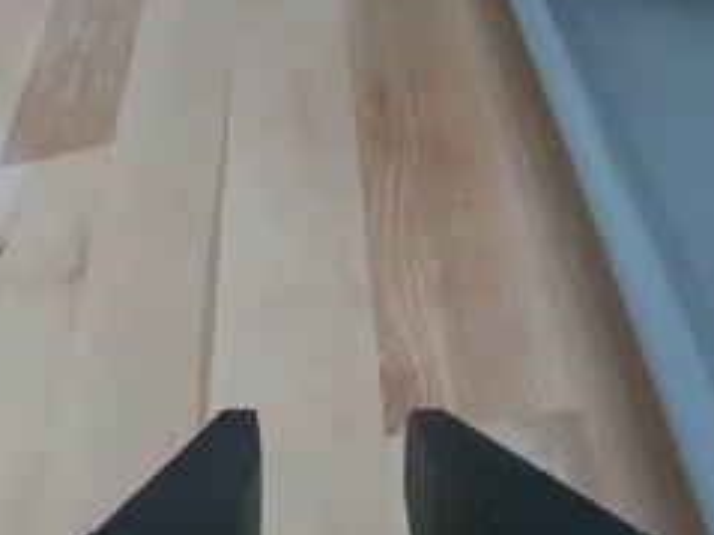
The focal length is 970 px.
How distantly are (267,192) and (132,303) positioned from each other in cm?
5.6

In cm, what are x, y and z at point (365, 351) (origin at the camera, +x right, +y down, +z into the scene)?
(0.1, 2.1, 24.9)

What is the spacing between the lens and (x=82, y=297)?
28.5 cm

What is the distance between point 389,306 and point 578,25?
13.4 cm

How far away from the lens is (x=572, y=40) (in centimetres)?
32.8

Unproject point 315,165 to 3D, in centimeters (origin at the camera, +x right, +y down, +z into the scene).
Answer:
(-1.4, -3.2, 31.1)

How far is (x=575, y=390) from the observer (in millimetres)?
229

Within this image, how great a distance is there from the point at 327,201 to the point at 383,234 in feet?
0.08

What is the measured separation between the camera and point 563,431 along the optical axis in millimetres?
222

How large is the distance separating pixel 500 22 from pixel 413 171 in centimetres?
8.3

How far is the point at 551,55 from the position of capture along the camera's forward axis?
287 mm

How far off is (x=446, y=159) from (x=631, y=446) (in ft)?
0.37

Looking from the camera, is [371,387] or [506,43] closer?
[371,387]

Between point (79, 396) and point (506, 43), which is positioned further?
point (506, 43)

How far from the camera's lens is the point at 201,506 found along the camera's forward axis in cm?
7.8

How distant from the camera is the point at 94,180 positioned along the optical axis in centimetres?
32.9

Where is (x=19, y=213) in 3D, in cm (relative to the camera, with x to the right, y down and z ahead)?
(-11.6, -1.9, 32.4)

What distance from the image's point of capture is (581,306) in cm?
24.7

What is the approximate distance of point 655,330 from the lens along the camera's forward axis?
20.7cm

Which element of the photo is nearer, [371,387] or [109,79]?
[371,387]

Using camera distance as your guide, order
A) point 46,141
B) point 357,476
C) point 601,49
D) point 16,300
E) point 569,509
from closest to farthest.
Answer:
point 569,509, point 357,476, point 16,300, point 601,49, point 46,141

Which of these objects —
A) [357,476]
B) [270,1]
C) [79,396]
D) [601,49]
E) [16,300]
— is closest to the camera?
[357,476]

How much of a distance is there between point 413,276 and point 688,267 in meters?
0.07
